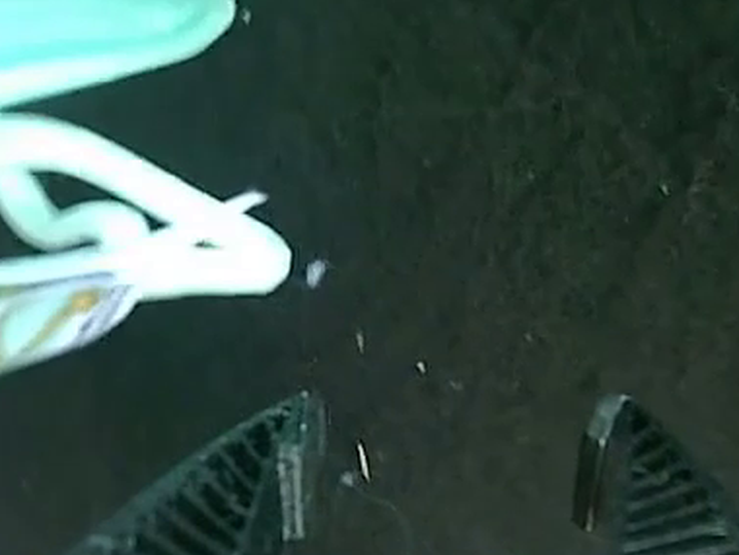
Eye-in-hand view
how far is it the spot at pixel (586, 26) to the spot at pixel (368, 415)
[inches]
Around 4.1 in, point to point.

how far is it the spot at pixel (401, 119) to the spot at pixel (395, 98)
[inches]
Around 0.2 in, point to point.

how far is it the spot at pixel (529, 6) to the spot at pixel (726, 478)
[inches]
Around 4.8 in, point to point.

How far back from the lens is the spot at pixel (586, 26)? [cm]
It's about 19.6 cm away.

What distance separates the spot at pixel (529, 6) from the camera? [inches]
It's about 7.7 in away.

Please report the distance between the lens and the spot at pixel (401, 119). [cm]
It's roughly 20.2 cm from the lens.

